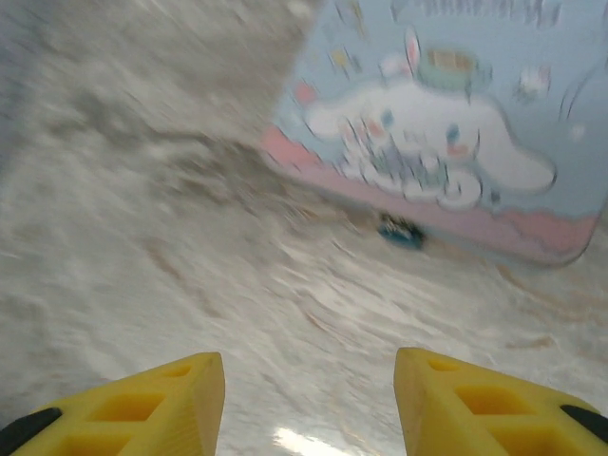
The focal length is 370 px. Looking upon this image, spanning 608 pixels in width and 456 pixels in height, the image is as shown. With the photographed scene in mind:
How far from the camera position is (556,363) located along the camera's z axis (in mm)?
204

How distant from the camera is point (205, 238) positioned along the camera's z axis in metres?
0.33

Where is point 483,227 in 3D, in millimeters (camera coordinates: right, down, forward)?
(80, 0, 166)

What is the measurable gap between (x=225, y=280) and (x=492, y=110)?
231 mm

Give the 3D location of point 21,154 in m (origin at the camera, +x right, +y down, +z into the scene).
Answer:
(-0.386, -0.099, 0.498)

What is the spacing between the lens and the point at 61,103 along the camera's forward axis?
1.576 feet

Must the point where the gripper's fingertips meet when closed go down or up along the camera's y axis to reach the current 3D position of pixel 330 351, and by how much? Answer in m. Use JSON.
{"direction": "down", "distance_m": 0.052}

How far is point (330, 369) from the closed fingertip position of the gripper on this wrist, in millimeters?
178

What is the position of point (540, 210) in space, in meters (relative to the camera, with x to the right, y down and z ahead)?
(0.100, -0.007, 0.157)

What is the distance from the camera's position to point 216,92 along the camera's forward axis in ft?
1.18

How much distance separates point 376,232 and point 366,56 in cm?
11.5

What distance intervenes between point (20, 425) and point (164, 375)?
0.079 ft

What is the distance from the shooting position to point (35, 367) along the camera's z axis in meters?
0.40

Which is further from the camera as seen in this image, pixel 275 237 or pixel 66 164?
pixel 66 164

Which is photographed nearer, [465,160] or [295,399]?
[465,160]

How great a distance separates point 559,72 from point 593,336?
5.51 inches

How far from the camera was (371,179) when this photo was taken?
194 mm

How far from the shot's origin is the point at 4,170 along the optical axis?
510 millimetres

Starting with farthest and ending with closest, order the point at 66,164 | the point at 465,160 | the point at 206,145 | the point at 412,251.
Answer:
the point at 66,164 > the point at 206,145 > the point at 412,251 > the point at 465,160

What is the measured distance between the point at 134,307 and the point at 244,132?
195 mm

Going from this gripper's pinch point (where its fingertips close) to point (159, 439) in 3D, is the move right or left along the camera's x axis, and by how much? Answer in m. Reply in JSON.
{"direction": "left", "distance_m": 0.024}

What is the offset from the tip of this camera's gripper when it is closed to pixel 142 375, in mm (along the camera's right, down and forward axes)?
(-36, -4, -16)

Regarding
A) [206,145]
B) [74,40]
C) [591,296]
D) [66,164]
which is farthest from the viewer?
[74,40]

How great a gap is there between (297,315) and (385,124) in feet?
0.50

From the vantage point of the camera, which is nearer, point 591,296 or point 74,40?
point 591,296

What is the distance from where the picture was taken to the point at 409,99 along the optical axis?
0.19m

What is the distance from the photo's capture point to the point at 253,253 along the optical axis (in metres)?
0.30
